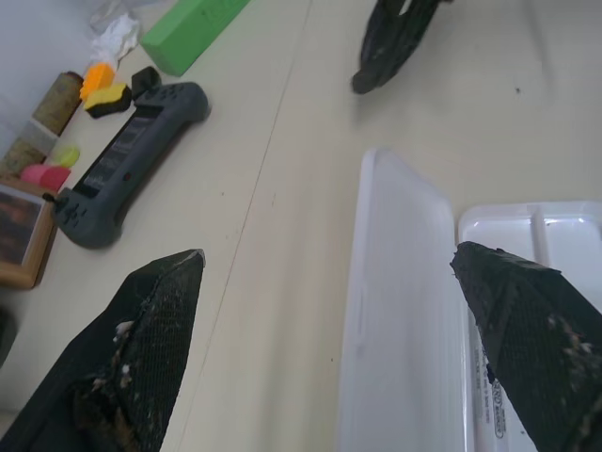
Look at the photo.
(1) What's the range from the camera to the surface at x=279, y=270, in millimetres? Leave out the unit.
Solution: 335
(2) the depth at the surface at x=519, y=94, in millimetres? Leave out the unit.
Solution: 322
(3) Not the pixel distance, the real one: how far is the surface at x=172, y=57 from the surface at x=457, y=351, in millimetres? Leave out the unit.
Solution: 555
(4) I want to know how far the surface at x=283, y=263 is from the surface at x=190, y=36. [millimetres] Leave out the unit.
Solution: 426
